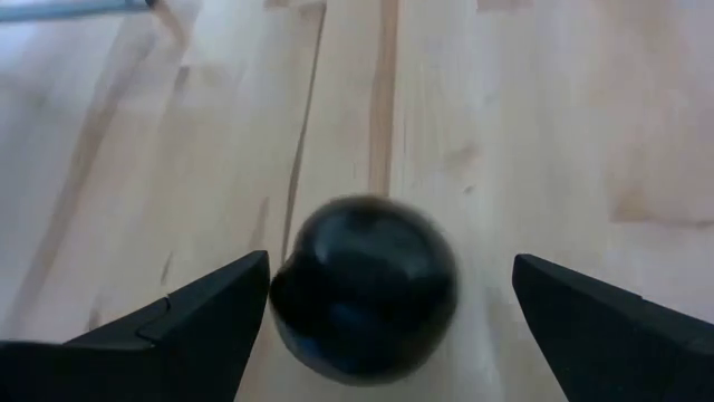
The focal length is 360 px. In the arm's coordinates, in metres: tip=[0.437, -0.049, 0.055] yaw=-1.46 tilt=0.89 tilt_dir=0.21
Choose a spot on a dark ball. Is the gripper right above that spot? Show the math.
Dark ball: pixel (363, 288)
Going straight down, the gripper lands at: (393, 267)
Gap right in the picture ≈ -0.007 m
Gap up in the picture ≈ -0.011 m
Picture right, in the arm's axes = (cos(yaw), sin(yaw)) = (cos(-1.46), sin(-1.46)) = (0.111, -0.994)
Picture up, in the arm's axes = (-sin(yaw), cos(yaw)) = (0.994, 0.111)
Move = gap right × picture right + gap up × picture up = -0.007 × (0.111, -0.994) + (-0.011) × (0.994, 0.111) = (-0.012, 0.006) m
Target = tip + move = (0.437, -0.049) + (-0.012, 0.006) = (0.425, -0.043) m
Length of the move = √((-0.012)² + 0.006²) = 0.013 m
Lined up (within 0.02 m)? 0.013 < 0.02, so yes
